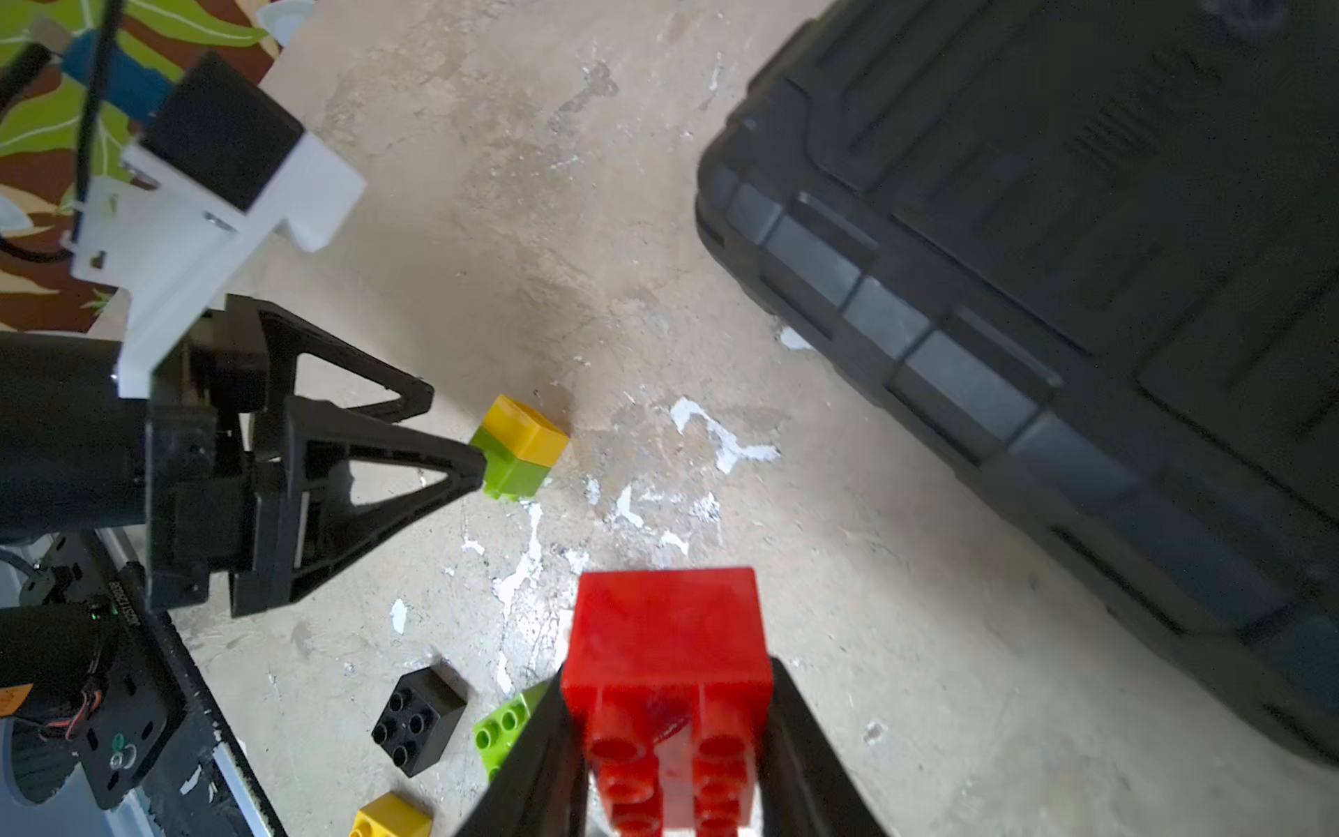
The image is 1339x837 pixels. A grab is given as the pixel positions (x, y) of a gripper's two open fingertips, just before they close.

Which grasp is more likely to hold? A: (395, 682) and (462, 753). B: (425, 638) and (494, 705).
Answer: A

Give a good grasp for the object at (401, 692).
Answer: [[383, 675], [474, 762]]

